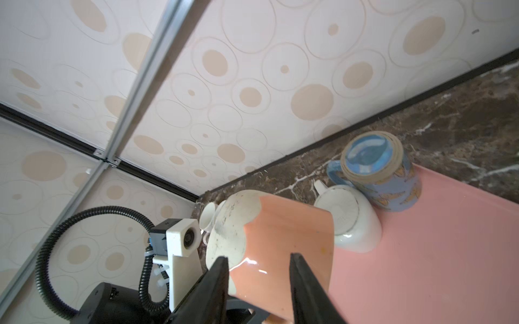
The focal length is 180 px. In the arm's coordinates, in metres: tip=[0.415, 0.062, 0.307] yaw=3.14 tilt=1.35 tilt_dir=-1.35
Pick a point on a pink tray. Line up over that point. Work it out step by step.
Pink tray: pixel (438, 273)
Where the gripper would land: (406, 317)
Gap right in the picture ~ 0.058 m
Gap up in the picture ~ 0.037 m
Picture right, in the arm's axes = (cos(yaw), sin(yaw)) = (cos(3.14), sin(3.14)) = (-1.000, 0.002)
Picture up, in the arm's axes = (-sin(yaw), cos(yaw)) = (-0.002, -1.000)
Move = gap right * picture right + gap up * picture up = 0.058 * (-1.000, 0.002) + 0.037 * (-0.002, -1.000) = (-0.058, -0.037) m
New position = tip + move = (0.415, 0.062) + (-0.058, -0.037) = (0.357, 0.025) m
Length of the move = sqrt((-0.058)**2 + (-0.037)**2) = 0.069 m
Lined up to begin with (within 0.02 m)? 0.069 >= 0.02, so no
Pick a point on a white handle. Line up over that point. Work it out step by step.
White handle: pixel (319, 186)
Where the gripper would land: (406, 317)
Gap right in the picture ~ -0.034 m
Gap up in the picture ~ 0.180 m
Picture right, in the arm's axes = (cos(yaw), sin(yaw)) = (cos(3.14), sin(3.14)) = (-1.000, 0.002)
Picture up, in the arm's axes = (-sin(yaw), cos(yaw)) = (-0.002, -1.000)
Move = gap right * picture right + gap up * picture up = -0.034 * (-1.000, 0.002) + 0.180 * (-0.002, -1.000) = (0.034, -0.180) m
New position = tip + move = (0.415, 0.062) + (0.034, -0.180) = (0.449, -0.118) m
Length of the move = sqrt(0.034**2 + (-0.180)**2) = 0.183 m
Lined up to begin with (within 0.02 m)? 0.183 >= 0.02, so no
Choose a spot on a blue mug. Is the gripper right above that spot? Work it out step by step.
Blue mug: pixel (373, 154)
Where the gripper would land: (406, 317)
Gap right in the picture ~ 0.069 m (measured in the arm's xy plane; from this camera angle, the point appears left of the landing spot)
Gap up in the picture ~ 0.157 m
Picture right, in the arm's axes = (cos(yaw), sin(yaw)) = (cos(3.14), sin(3.14)) = (-1.000, 0.002)
Picture up, in the arm's axes = (-sin(yaw), cos(yaw)) = (-0.002, -1.000)
Move = gap right * picture right + gap up * picture up = 0.069 * (-1.000, 0.002) + 0.157 * (-0.002, -1.000) = (-0.069, -0.157) m
New position = tip + move = (0.415, 0.062) + (-0.069, -0.157) = (0.346, -0.095) m
Length of the move = sqrt((-0.069)**2 + (-0.157)**2) = 0.171 m
Lined up (within 0.02 m)? 0.171 >= 0.02, so no
